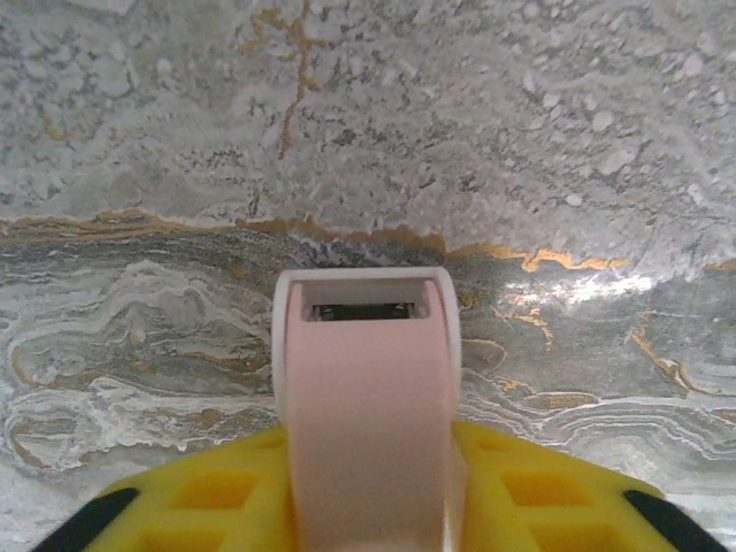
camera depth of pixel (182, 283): 8.4 cm
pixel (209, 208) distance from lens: 7.7 cm
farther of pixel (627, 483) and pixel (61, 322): Pixel (61, 322)
